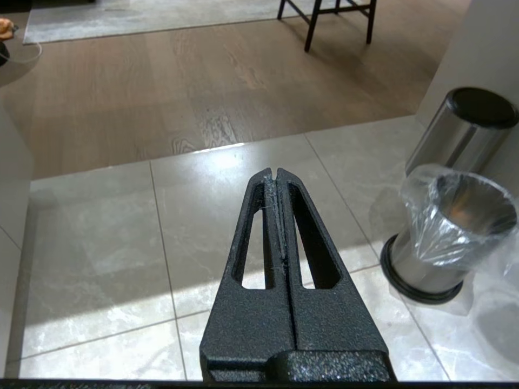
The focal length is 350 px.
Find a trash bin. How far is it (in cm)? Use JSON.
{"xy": [473, 120], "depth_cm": 99.8}
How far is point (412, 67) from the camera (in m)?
1.83
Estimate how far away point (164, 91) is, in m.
1.65
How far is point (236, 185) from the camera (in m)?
1.24
